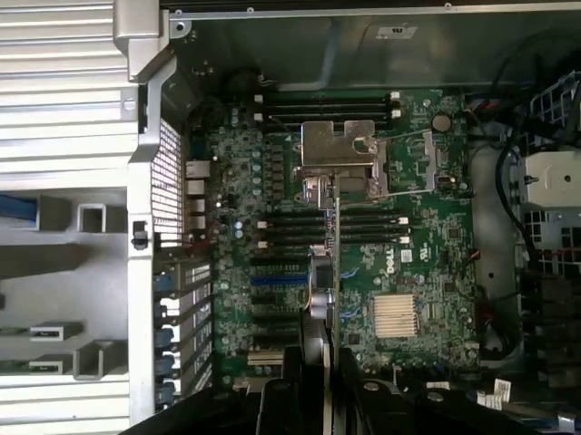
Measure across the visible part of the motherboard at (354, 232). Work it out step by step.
Physical size: about 28.9 cm
Edges: (207, 242), (471, 225)
Size in pixels = sqrt((471 - 207)^2 + (242 - 225)^2) = 265 px
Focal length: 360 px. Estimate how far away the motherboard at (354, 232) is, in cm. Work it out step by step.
Depth = focal length * physical size / size in pixels = 360 * 28.9 / 265 = 39.3 cm
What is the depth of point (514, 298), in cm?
39.7
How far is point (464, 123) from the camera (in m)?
0.40
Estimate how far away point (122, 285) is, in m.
0.40
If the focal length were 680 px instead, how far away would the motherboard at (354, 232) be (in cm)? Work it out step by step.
Depth = focal length * physical size / size in pixels = 680 * 28.9 / 265 = 74.2 cm
